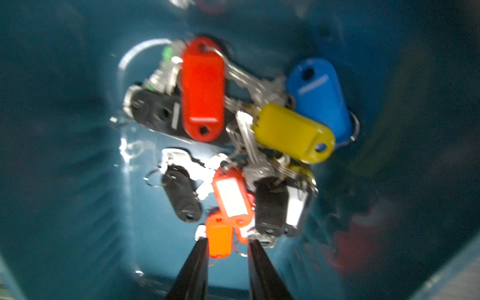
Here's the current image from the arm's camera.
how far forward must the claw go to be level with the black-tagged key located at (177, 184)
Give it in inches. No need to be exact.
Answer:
1 in along the approach axis.
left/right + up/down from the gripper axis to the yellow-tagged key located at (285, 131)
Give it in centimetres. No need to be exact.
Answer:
It's 3 cm to the right and 6 cm up.
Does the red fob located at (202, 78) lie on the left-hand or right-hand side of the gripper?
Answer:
I'm going with left.
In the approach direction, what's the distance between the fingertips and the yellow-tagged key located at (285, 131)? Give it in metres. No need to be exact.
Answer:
0.02 m in the pointing direction.
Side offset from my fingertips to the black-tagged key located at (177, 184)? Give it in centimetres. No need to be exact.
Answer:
Roughly 4 cm to the left.
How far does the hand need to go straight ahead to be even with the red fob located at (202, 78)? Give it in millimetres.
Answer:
I'd say 22 mm.
